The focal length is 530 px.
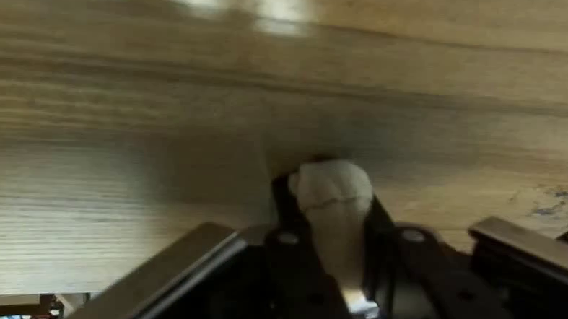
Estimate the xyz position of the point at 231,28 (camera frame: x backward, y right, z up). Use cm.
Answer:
(-10.0, -1.0, 2.5)

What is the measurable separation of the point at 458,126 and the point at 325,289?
6.6 centimetres

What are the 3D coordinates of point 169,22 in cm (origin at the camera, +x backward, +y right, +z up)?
(-9.6, -2.1, 2.5)

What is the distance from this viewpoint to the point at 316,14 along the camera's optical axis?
10.1 centimetres

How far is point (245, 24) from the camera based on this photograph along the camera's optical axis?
0.327 feet

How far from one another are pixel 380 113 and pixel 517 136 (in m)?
0.046

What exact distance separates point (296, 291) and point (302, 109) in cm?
4.5

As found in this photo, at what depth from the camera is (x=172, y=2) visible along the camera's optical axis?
0.303ft

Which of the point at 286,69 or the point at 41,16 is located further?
the point at 286,69

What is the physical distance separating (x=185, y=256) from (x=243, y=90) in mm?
39

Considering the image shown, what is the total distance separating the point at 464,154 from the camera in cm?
15.8

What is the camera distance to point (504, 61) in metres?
0.123

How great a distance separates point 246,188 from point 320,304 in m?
0.064

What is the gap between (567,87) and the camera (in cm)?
13.6

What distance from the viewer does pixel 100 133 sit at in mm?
121

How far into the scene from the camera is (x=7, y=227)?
0.154 meters

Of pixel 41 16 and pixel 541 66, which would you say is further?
pixel 541 66

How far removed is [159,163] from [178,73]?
0.036m

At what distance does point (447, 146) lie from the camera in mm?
153

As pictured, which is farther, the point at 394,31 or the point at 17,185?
the point at 17,185

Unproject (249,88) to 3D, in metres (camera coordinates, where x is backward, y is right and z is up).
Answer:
(-0.116, -0.008, 0.016)
